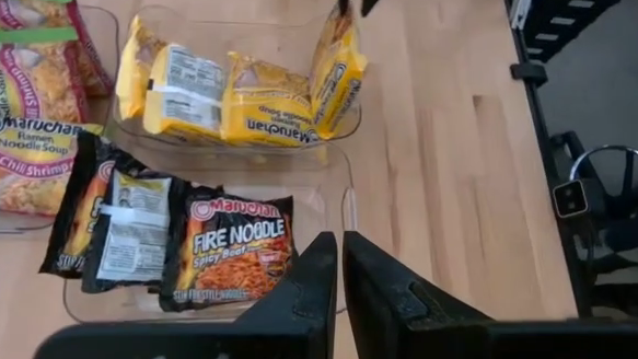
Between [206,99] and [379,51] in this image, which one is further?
[379,51]

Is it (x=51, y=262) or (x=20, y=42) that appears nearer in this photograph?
(x=51, y=262)

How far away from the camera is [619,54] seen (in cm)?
173.7

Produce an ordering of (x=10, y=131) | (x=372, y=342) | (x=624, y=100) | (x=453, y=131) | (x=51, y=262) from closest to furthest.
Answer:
(x=372, y=342)
(x=51, y=262)
(x=10, y=131)
(x=453, y=131)
(x=624, y=100)

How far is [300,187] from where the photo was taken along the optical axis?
1.489 feet

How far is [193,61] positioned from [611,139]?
1810mm

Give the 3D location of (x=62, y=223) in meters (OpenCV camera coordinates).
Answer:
(-0.207, 0.036, 0.278)

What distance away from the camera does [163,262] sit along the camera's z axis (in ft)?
1.060

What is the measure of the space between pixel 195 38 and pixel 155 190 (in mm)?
285

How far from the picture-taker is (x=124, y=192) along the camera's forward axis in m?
0.311

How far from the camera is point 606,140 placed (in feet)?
5.042

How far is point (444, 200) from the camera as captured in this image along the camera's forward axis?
47.4 centimetres

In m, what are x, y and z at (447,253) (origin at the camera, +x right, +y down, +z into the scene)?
(0.161, 0.093, 0.448)

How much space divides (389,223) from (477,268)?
124mm

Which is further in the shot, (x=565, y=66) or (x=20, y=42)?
(x=565, y=66)

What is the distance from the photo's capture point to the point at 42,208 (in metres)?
0.370

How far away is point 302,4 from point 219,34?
0.465 ft

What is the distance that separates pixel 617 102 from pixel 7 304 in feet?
7.079

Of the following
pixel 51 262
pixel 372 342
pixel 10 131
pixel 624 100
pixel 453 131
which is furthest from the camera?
pixel 624 100

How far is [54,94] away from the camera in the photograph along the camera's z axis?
38.0cm

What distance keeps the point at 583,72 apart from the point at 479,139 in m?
1.596

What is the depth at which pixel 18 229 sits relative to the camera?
1.278ft

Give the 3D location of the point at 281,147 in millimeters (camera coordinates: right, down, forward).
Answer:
(-49, -42, 467)
